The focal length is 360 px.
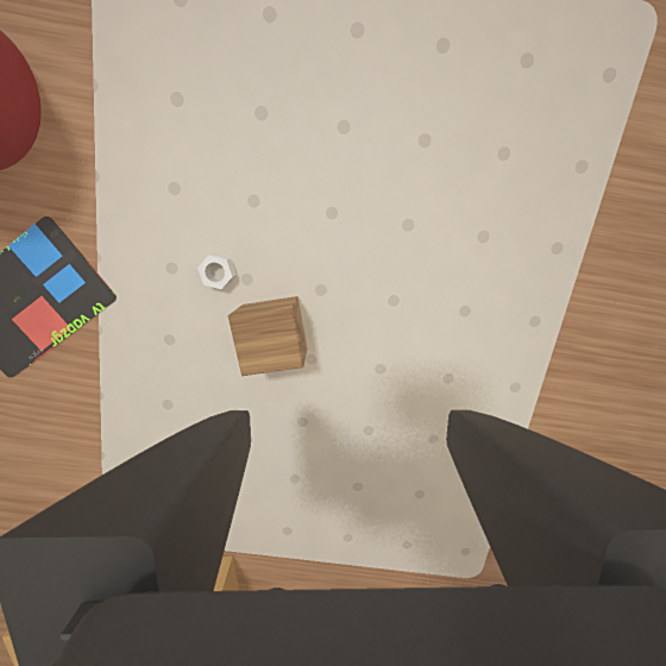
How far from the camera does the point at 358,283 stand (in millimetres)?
198

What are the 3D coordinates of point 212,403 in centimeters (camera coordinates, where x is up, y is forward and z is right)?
(-4.3, 21.6, -7.3)

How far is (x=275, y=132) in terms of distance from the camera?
0.585 ft

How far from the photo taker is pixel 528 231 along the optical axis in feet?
0.627

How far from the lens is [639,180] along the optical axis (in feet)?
0.607

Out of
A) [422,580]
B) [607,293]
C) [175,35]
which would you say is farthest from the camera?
[422,580]

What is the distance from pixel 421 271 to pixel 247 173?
10.5cm

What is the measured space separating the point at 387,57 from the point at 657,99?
135 mm

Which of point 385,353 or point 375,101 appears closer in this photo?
point 375,101

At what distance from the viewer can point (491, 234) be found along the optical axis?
192mm

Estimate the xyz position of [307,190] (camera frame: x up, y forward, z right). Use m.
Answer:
(0.074, 0.185, -0.013)

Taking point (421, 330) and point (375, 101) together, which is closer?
point (375, 101)

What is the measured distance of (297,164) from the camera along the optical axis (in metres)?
0.182

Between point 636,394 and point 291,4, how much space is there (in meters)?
0.282

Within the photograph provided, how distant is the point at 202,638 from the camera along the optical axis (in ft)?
0.146

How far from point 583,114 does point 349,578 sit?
1.024 feet

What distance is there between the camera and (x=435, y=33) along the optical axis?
0.551 feet
